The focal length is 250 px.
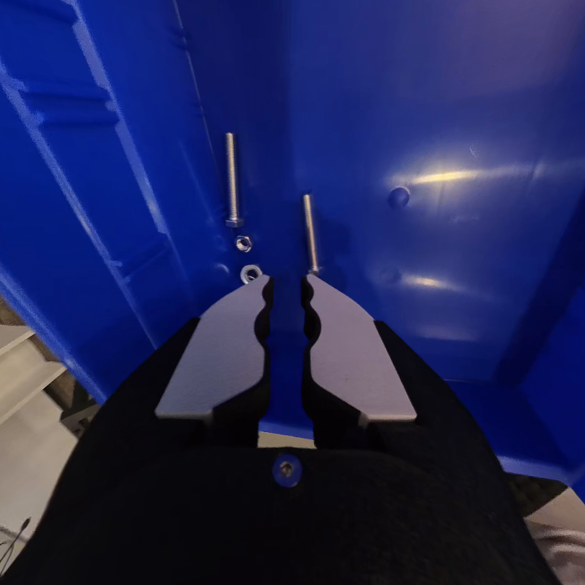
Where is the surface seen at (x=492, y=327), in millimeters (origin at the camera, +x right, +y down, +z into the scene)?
(119, 21, 152)

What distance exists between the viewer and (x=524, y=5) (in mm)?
85

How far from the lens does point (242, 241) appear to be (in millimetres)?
152

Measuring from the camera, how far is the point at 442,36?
0.092 m

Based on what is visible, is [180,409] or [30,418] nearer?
[180,409]

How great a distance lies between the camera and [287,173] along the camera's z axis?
127 millimetres

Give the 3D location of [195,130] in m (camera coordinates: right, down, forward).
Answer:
(-0.045, -0.075, 0.117)

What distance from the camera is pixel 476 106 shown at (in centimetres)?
10.1

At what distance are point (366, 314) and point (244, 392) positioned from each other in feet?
0.182

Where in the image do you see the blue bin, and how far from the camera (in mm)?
[412, 90], 102 mm

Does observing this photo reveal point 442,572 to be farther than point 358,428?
No

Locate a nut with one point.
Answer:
(251, 273)

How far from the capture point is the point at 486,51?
3.63 inches

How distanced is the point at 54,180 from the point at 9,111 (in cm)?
1.5

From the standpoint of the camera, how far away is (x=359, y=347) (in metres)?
0.084

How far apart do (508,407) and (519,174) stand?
142 mm

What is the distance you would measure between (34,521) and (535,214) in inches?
129.95

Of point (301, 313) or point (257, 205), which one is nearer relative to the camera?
point (257, 205)

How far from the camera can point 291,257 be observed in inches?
6.00
